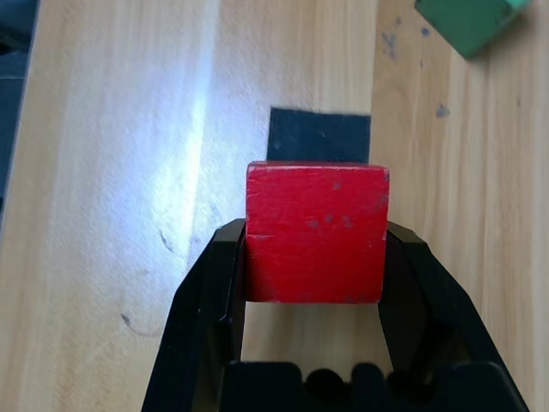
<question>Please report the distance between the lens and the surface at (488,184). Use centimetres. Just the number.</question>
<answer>18</answer>
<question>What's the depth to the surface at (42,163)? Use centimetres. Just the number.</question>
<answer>19</answer>
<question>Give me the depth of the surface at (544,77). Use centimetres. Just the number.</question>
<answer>19</answer>
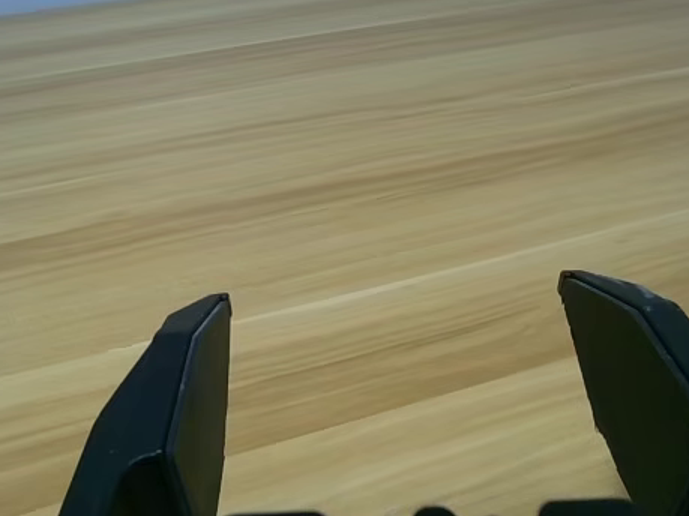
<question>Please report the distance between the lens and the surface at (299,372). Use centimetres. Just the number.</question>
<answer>26</answer>
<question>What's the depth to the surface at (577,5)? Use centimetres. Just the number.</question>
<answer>62</answer>
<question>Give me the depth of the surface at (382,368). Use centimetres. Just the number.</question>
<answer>26</answer>
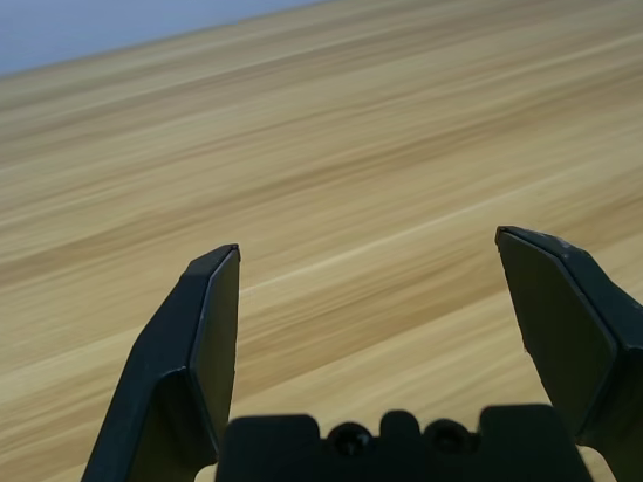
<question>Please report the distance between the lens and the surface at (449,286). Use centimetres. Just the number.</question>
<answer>27</answer>
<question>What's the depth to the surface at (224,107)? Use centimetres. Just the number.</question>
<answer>49</answer>
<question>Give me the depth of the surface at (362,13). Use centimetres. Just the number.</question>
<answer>67</answer>
